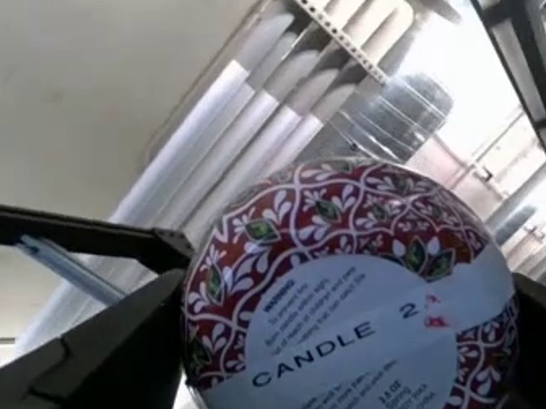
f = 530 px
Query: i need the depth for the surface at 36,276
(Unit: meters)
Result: 2.732 m
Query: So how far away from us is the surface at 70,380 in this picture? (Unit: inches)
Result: 2.5 in
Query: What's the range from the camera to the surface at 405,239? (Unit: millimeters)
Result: 86 mm
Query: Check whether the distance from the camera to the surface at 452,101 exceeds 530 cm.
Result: nope
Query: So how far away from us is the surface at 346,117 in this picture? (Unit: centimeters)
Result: 224.1 cm
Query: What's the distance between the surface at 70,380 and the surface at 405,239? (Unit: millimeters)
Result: 53 mm
